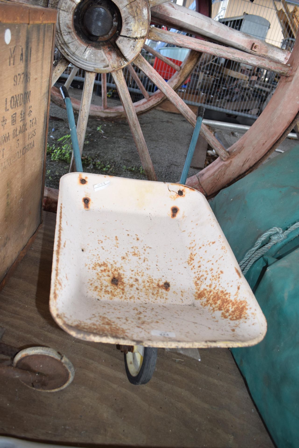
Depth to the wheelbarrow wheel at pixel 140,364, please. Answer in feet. Looks like 3.4 feet.
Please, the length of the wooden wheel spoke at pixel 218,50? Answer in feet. I'd say 1.5 feet.
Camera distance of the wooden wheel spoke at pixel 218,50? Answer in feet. Maybe 4.5 feet.
